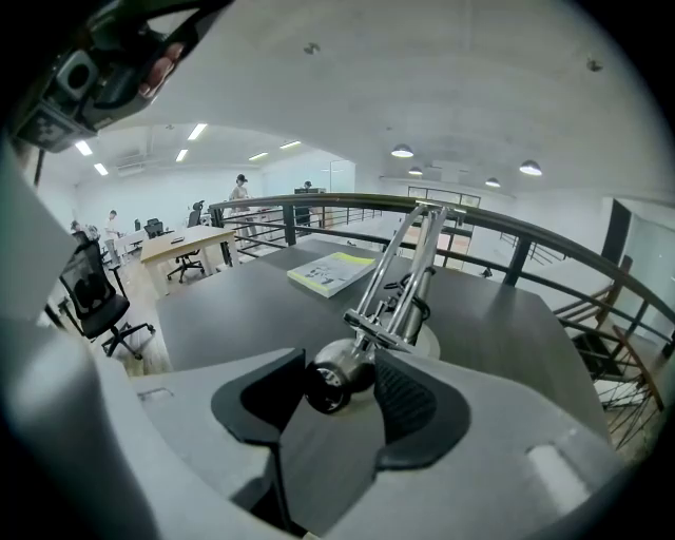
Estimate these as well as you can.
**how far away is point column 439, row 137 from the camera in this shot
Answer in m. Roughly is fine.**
Approximately 3.6 meters.

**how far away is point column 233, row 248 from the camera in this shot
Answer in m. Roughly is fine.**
Approximately 1.3 meters.

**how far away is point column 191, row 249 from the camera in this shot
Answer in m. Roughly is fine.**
Approximately 0.9 meters.

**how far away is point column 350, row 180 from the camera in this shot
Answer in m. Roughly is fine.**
Approximately 4.9 meters.

